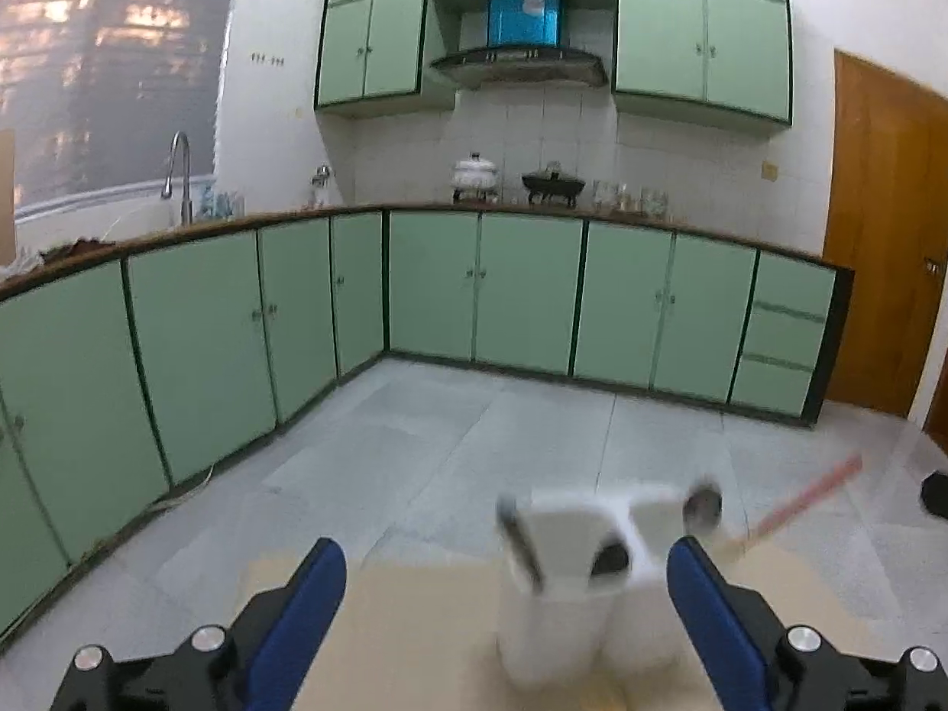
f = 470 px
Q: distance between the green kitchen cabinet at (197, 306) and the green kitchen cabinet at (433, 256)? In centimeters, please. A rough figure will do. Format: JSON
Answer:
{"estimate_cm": 118}
